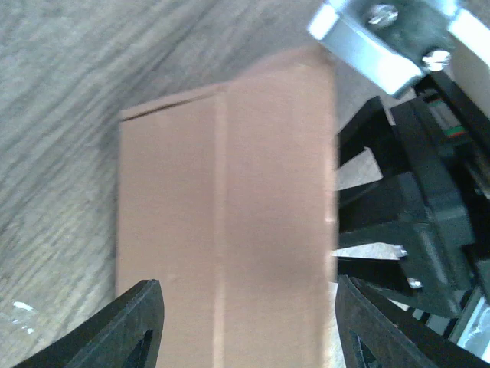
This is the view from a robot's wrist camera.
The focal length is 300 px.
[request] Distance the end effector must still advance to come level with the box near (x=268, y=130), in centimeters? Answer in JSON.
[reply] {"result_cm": 4.5}
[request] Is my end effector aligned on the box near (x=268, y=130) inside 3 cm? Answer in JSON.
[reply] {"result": false}
